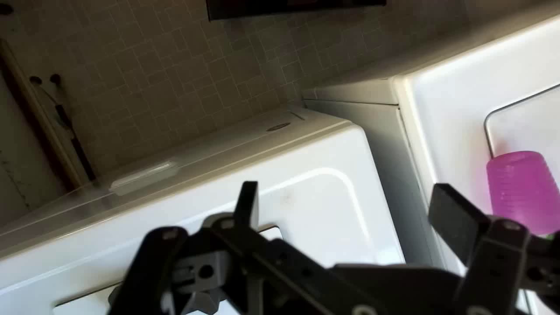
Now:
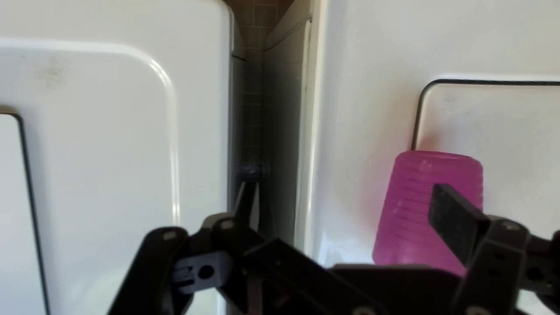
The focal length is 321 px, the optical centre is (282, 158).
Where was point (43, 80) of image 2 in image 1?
[284, 203]
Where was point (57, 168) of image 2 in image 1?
[301, 246]
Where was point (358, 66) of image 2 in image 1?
[442, 126]
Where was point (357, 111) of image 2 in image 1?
[451, 149]
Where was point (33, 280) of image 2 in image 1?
hidden
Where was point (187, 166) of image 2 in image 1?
[368, 218]
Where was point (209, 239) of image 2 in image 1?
on the gripper
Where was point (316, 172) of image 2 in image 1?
hidden
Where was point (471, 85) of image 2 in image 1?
[512, 107]
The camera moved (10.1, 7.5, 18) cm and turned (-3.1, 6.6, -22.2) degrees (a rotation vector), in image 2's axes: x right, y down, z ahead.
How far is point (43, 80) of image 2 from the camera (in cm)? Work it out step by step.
Same point in image 1: (284, 203)
Lens distortion: small
With the camera's turn undone = (284, 203) rotated by (3.1, -6.6, 22.2) degrees = (234, 176)
Parallax in x = 234 - 43 = 191 px
Pixels from centre = 234 - 282 = -48 px
Depth = (focal length · move right - pixels from centre · move ahead) / parallax = (321 · 10.1 - (-48) · 18) / 191 = (3242.1 - (-864)) / 191 = 4106.1 / 191 = 21.5 cm
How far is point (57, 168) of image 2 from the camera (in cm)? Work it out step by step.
Same point in image 1: (301, 246)
Lens distortion: small
With the camera's turn undone = (301, 246) rotated by (3.1, -6.6, 22.2) degrees = (234, 222)
Parallax in x = 234 - 57 = 177 px
Pixels from centre = 234 - 282 = -48 px
Depth = (focal length · move right - pixels from centre · move ahead) / parallax = (321 · 10.1 - (-48) · 18) / 177 = (3242.1 - (-864)) / 177 = 4106.1 / 177 = 23.2 cm
